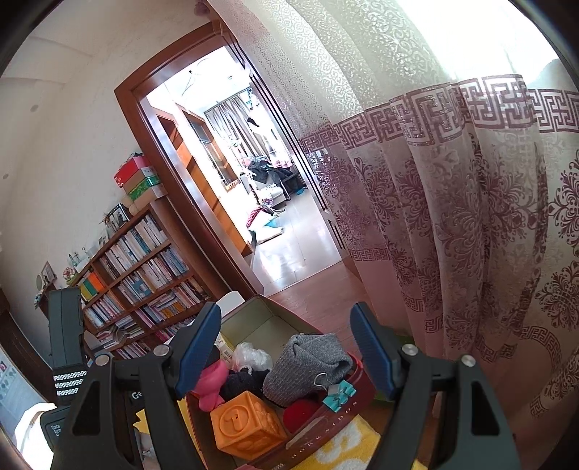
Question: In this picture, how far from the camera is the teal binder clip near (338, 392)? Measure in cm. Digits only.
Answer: 13.9

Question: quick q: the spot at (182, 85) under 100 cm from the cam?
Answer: nope

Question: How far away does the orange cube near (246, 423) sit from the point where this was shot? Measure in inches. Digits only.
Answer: 6.1

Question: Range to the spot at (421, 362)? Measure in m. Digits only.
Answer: 0.061

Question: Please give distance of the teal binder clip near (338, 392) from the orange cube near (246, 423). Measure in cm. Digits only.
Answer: 9.4

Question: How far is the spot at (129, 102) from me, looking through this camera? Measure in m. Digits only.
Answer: 1.028

